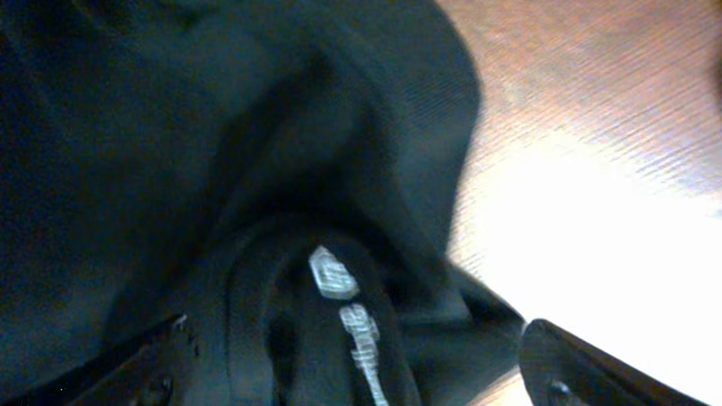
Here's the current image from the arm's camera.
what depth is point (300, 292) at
14.0 cm
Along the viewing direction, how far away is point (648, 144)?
14.2 cm
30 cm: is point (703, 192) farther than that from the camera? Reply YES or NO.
NO
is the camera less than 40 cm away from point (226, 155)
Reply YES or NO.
YES
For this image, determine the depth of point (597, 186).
14.6 cm
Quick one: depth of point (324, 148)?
14.5 cm
